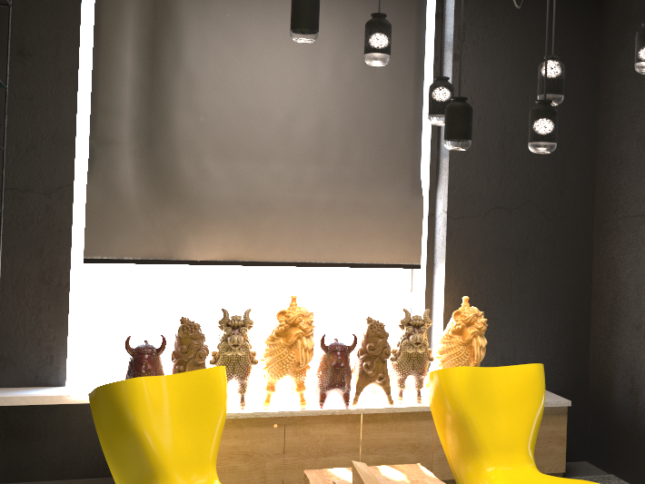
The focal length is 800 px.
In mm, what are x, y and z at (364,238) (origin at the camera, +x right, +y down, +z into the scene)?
(282, -25, 5344)

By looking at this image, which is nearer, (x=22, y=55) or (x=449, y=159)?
(x=22, y=55)

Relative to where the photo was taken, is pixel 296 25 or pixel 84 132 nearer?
pixel 296 25

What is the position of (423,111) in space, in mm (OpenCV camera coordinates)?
(709, -916, 5565)

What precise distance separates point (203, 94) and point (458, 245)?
6.27ft

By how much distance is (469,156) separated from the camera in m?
5.27

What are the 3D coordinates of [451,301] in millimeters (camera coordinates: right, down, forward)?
(847, 394, 5281)

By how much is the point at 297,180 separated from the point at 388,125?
73 cm

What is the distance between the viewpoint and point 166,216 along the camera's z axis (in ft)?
16.5

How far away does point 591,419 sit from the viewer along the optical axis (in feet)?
18.1

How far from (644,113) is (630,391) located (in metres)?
1.78

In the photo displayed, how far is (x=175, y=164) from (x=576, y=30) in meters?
2.87

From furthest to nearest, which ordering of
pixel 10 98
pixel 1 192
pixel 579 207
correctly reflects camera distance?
1. pixel 579 207
2. pixel 10 98
3. pixel 1 192

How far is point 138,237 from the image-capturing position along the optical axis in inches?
197

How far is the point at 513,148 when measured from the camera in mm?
5345

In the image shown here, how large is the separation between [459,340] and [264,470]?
1.35 metres

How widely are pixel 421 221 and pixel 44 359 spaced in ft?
8.31

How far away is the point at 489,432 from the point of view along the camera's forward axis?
4133 mm

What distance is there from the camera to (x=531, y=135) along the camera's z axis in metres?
3.45

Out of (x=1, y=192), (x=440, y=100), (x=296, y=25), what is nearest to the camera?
(x=296, y=25)

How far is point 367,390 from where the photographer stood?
5199 millimetres

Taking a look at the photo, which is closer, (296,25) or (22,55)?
(296,25)

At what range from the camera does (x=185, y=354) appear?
4.43 metres
